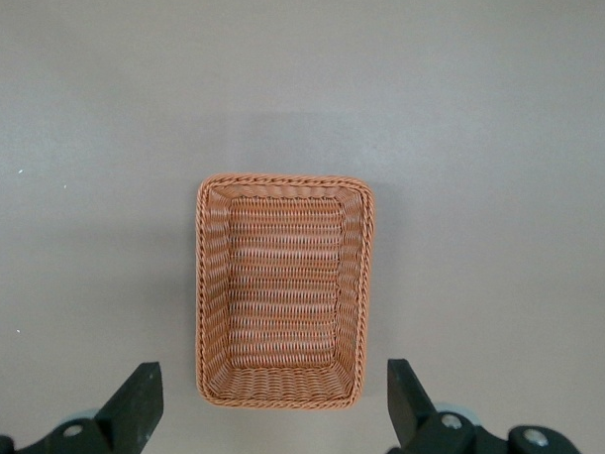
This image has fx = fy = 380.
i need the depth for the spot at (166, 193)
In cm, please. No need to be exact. around 58 cm
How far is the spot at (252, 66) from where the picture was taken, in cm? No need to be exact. around 55 cm
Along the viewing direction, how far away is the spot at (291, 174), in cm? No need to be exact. around 58 cm
